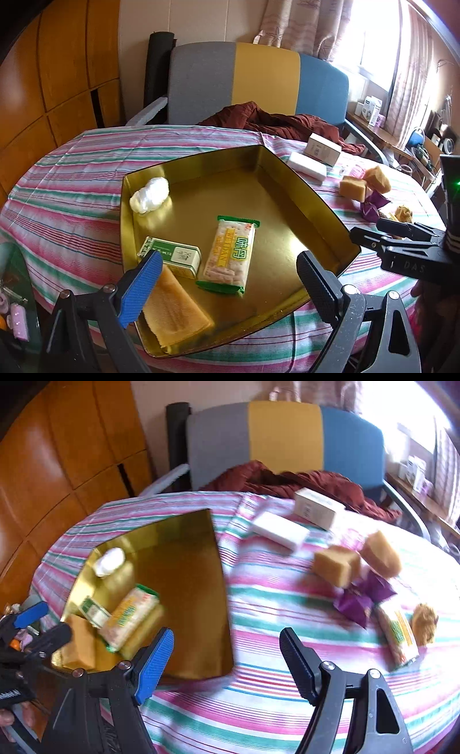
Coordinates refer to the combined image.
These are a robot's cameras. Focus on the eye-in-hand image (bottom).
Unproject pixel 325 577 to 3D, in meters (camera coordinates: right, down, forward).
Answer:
(0.142, -0.005, 0.224)

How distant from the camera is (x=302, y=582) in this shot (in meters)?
0.240

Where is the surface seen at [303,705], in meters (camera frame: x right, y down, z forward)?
(0.082, 0.132, 0.139)

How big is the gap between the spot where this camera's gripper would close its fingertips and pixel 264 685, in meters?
0.091

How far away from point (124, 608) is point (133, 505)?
0.493 meters

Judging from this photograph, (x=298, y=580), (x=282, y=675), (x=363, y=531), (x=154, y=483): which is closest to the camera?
(x=282, y=675)

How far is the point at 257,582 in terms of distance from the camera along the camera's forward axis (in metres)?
0.249

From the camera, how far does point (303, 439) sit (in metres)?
0.598

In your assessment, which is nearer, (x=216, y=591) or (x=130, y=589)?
(x=216, y=591)

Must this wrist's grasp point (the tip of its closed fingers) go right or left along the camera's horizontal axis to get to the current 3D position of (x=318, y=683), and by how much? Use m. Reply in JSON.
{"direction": "right", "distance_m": 0.041}

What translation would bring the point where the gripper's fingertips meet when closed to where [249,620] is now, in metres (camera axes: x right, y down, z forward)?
(0.028, 0.012, 0.084)

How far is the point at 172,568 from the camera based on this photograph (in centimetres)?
29.4

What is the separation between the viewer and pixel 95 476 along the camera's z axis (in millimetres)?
725

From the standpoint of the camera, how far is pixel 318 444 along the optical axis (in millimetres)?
583

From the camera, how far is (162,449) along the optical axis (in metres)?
1.066

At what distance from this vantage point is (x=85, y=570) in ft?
0.906

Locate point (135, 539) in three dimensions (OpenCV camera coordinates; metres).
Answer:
(-0.189, -0.088, 0.328)

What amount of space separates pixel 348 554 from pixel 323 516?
0.443 feet

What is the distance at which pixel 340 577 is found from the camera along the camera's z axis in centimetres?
19.5

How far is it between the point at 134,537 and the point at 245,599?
0.261 meters

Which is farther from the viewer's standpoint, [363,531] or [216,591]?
[363,531]

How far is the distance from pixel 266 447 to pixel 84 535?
3.061ft

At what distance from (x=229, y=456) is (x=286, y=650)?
100.4 centimetres

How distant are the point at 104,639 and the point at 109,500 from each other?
43.80 inches

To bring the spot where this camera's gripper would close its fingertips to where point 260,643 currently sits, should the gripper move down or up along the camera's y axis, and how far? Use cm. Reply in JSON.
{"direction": "down", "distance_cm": 3.6}

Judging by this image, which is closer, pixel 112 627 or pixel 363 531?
pixel 112 627

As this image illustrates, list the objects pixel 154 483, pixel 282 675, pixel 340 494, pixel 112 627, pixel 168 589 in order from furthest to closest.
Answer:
pixel 154 483, pixel 340 494, pixel 168 589, pixel 112 627, pixel 282 675
